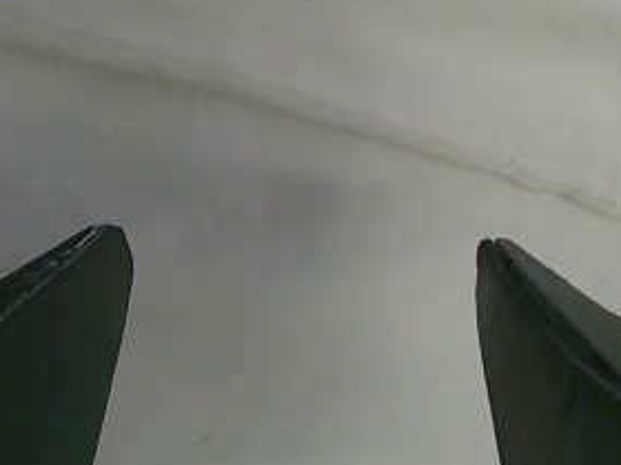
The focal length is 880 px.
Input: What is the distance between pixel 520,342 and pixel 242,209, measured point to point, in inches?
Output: About 3 in.
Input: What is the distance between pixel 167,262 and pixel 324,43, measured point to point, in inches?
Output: About 2 in.
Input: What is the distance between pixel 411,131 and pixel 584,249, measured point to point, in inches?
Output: About 3 in.
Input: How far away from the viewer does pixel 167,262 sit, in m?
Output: About 0.19 m.
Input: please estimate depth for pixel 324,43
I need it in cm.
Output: About 19 cm.
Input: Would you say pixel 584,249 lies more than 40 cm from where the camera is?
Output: No.
